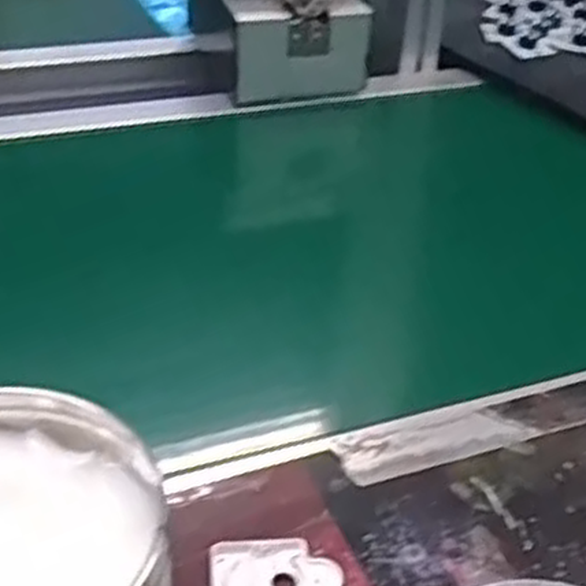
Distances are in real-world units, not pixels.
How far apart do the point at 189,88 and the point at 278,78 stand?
0.121 meters

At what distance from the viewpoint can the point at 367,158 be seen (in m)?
0.946

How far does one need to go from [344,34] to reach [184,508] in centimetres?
50.3

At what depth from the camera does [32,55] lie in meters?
0.928

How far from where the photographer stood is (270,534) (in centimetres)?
42.4

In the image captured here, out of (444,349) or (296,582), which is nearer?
(296,582)

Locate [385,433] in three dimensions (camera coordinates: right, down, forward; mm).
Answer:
(50, 75, 483)

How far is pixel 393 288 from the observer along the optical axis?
1.015m

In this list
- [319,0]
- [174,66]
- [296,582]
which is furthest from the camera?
[174,66]

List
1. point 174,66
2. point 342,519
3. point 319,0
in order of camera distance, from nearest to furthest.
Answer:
1. point 342,519
2. point 319,0
3. point 174,66

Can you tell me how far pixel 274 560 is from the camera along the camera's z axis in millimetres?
402

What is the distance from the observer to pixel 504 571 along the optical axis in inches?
16.13

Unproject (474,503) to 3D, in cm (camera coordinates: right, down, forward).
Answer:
(9.0, 10.4, 44.4)

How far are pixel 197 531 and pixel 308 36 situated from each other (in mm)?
498

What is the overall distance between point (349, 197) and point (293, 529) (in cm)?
57.7

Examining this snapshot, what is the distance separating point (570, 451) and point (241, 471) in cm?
17.4

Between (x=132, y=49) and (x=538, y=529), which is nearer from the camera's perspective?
(x=538, y=529)

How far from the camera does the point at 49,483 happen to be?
0.348 m

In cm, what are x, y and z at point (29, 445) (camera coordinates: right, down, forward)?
(-10.4, 6.0, 36.0)

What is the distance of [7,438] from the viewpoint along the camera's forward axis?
36.0 cm

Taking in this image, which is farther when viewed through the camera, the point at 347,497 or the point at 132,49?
the point at 132,49

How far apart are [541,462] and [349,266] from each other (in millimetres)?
545

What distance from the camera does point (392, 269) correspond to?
3.310ft
